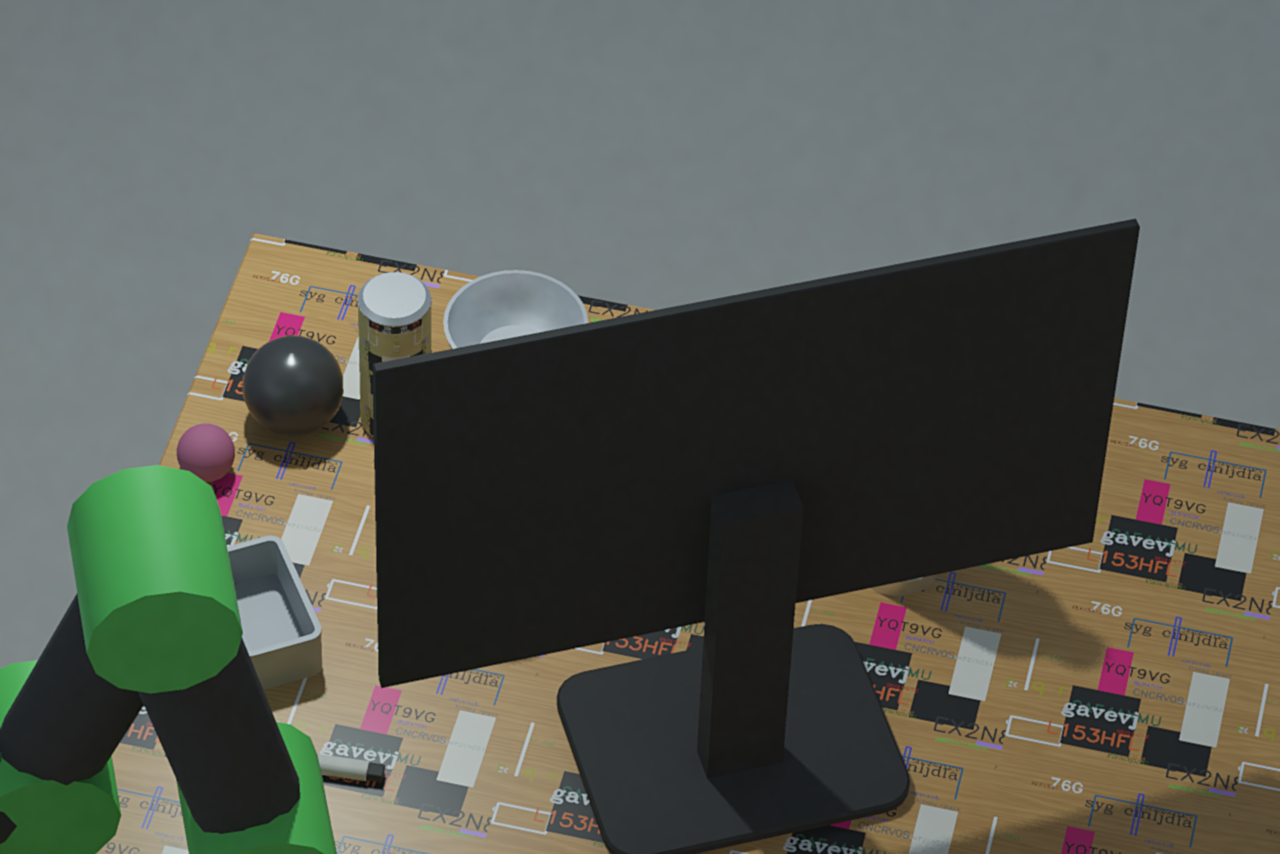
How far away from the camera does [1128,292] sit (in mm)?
3137

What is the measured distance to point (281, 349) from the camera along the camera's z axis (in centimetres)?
352.4

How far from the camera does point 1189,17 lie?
16.283 feet

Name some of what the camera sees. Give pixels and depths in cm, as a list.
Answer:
- plug (351, 768): 334.8 cm

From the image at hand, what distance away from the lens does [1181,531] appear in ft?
11.577

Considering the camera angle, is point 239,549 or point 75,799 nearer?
point 75,799

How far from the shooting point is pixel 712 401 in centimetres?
309.9

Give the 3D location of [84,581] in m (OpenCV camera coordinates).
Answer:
(-0.336, 0.094, 2.929)

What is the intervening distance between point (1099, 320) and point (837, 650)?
0.396 m

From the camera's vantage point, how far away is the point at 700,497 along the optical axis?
3167 millimetres

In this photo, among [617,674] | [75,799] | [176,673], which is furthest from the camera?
[617,674]

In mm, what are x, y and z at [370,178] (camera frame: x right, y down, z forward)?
(-266, -245, 4775)

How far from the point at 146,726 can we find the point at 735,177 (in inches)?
60.81

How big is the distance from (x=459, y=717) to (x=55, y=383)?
1.284 metres

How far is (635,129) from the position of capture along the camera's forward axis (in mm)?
4831

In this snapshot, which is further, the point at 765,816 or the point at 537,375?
the point at 765,816

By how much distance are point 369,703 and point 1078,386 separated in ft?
1.861

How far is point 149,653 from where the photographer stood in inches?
115.29
